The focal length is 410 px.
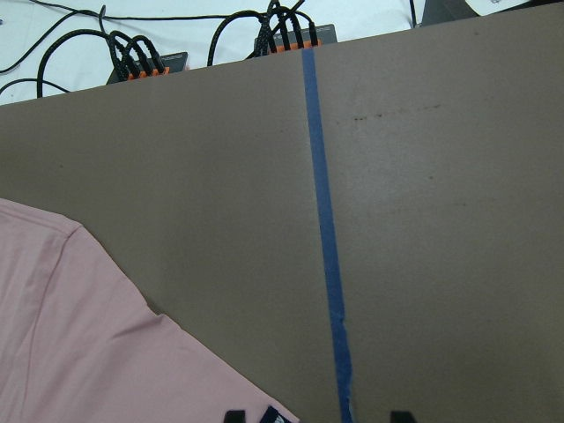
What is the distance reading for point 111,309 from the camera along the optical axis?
28.6 centimetres

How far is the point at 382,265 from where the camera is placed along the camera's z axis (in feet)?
0.876

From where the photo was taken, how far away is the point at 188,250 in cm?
29.4

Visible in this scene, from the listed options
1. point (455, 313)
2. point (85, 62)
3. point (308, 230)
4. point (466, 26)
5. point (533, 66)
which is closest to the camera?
point (455, 313)

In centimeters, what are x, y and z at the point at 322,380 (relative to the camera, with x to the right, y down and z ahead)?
(2.4, 10.3, 24.7)

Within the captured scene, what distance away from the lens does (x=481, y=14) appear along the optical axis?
0.369m

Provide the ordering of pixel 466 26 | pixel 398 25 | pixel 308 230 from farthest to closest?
pixel 398 25, pixel 466 26, pixel 308 230

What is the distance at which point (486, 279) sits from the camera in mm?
253

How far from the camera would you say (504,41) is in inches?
12.48

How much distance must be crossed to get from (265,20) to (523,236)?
0.301 m

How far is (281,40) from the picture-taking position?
45.2cm

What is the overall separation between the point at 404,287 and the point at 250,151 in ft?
0.496

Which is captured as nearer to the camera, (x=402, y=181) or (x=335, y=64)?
(x=402, y=181)

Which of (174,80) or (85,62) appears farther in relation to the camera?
(85,62)

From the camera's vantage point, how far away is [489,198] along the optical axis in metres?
0.272

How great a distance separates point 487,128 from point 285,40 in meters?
0.235

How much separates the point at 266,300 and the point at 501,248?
155mm

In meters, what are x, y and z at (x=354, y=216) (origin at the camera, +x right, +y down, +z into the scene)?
(0.050, 0.004, 0.283)

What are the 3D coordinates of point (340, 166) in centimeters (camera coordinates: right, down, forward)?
(4.2, -3.2, 29.9)

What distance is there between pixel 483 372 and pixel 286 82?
0.821 feet

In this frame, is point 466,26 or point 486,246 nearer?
point 486,246

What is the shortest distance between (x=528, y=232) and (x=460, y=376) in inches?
4.00

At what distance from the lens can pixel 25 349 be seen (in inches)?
11.23
